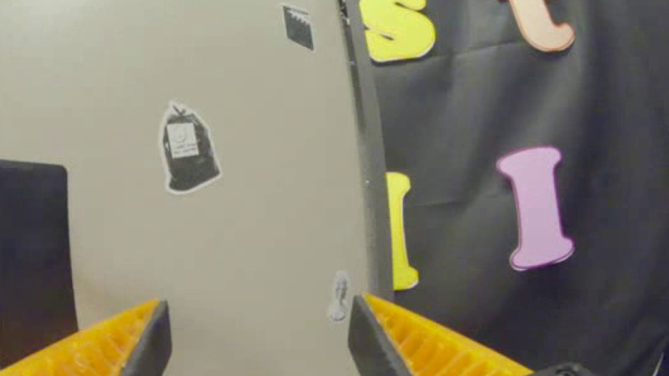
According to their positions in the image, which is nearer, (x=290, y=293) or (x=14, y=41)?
(x=14, y=41)

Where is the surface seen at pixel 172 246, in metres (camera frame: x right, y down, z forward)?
(-0.083, 0.036, 0.195)

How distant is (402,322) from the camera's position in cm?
13.4

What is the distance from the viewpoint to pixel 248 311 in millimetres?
239

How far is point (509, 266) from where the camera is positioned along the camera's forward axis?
0.84 m

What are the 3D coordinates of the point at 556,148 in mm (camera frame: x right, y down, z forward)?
(527, -87, 841)

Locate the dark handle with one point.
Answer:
(24, 251)

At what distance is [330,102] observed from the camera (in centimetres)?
35.7

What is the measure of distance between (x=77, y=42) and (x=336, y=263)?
26.6 centimetres

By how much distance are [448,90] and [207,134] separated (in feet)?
2.64

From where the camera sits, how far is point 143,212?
18.1cm

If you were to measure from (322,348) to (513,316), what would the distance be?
0.69 m

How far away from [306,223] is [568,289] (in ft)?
2.65

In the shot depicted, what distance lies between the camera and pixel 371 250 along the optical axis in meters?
0.38

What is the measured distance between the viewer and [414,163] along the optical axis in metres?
0.91

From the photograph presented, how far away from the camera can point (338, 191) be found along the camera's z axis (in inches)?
13.70

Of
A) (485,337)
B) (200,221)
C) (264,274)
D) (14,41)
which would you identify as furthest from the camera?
(485,337)
